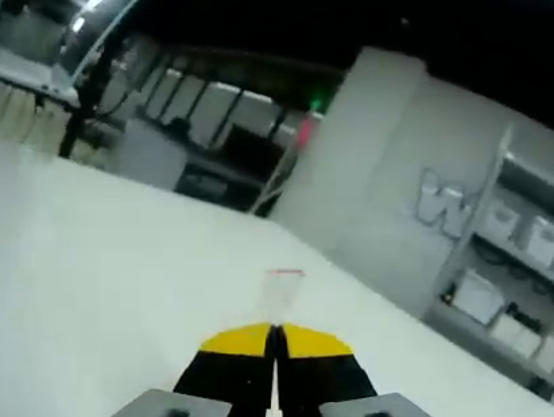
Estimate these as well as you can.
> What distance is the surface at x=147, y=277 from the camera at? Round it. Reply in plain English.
The surface at x=147, y=277 sits about 0.3 m away.
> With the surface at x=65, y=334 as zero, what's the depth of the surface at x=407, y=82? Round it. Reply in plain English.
The surface at x=407, y=82 is 2.2 m farther back.
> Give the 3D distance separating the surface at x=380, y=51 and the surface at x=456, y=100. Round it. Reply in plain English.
It's about 0.9 m.
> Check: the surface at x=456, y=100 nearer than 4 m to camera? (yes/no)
Yes
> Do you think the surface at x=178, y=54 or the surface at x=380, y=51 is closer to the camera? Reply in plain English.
That's the surface at x=380, y=51.
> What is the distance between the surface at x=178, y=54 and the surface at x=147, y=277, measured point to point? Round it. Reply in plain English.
5.6 m
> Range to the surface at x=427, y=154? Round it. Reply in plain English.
The camera is 2.3 m from the surface at x=427, y=154.
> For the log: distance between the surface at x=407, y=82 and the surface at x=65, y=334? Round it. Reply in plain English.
Looks like 2.9 m.
